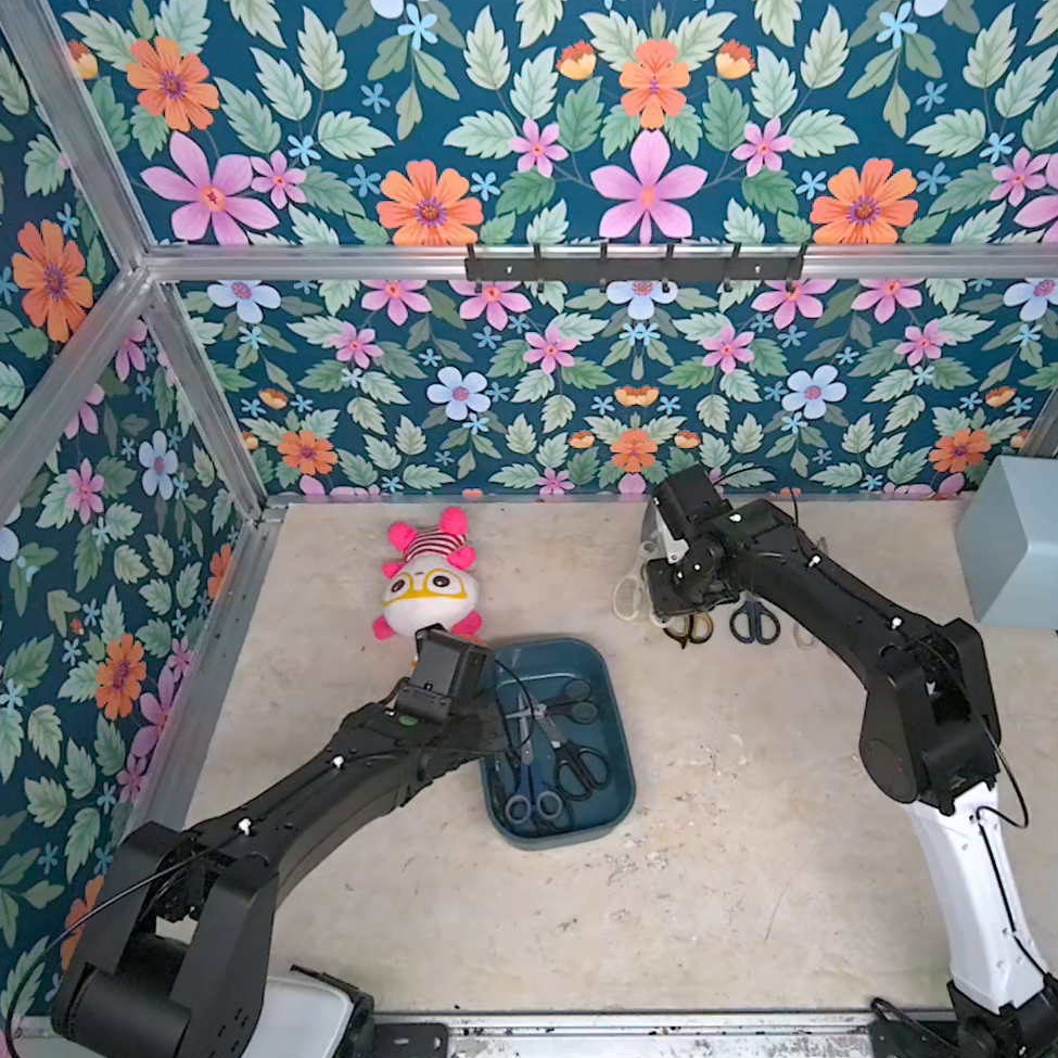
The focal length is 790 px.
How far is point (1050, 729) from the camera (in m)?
0.982
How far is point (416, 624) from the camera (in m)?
1.023
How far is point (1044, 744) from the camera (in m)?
0.972
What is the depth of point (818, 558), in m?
0.689
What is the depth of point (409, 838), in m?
0.900
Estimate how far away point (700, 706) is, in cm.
100.3
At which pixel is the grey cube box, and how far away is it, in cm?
(1043, 543), 96.7 cm
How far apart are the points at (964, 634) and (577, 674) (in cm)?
49.8
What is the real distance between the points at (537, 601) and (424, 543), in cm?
17.5
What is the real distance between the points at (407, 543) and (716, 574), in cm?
51.5
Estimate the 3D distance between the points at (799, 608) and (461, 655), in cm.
30.2
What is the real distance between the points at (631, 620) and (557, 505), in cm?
31.9
